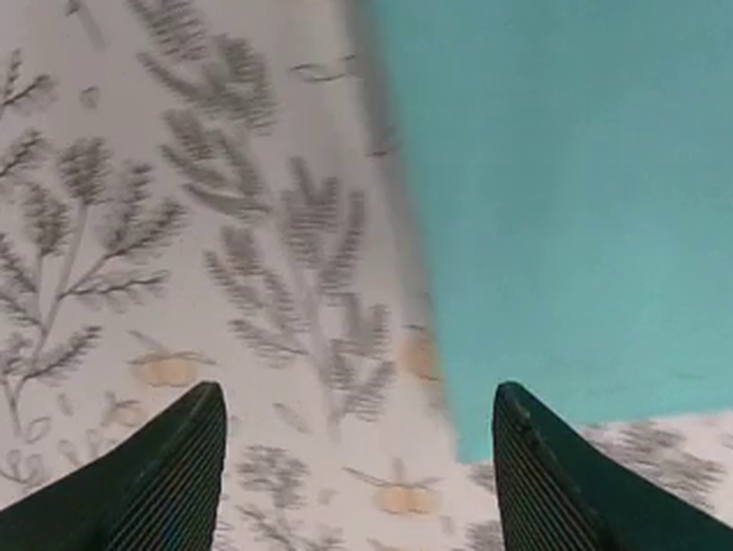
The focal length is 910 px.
In this photo, of the surface at (494, 496) and the surface at (676, 167), the more distant one is the surface at (494, 496).
The estimated depth of the surface at (436, 97) from the camera is 16.7 cm.
A straight line from the surface at (494, 496) to the surface at (676, 167) would be 9.8 cm long.
Looking through the camera, the surface at (409, 360) is about 20.4 cm away.
From the lens, the surface at (56, 257) is about 19.5 cm away.
The camera's distance to the surface at (273, 210) comes out to 18.4 cm.
From the lens, the surface at (674, 109) is about 16.4 cm away.
The estimated distance from the surface at (674, 109) to the surface at (436, 97) is 4.3 cm.
